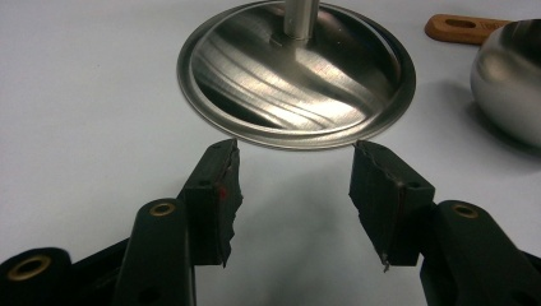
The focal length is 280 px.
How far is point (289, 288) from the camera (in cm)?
10.1
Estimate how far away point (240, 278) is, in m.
0.103
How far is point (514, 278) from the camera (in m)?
0.045
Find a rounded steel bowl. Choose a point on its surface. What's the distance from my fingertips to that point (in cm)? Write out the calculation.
Where the fingertips would meet: at (294, 171), depth ≈ 11.4 cm
Rounded steel bowl: at (509, 79), depth ≈ 12.0 cm
Forward = object depth - fingertip depth = 12.0 - 11.4 = 0.6 cm
Right of the fingertips ≈ 9.5 cm
Down from the fingertips ≈ -4.0 cm
Total distance = √(forward² + right² + down²) = √(0.6² + 9.5² + (-4.0)²) = 10.3 cm
